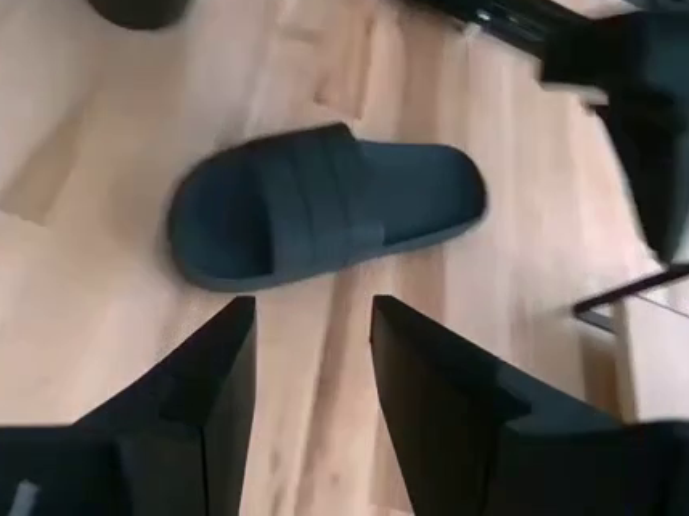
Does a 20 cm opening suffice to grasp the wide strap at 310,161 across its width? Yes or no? Yes
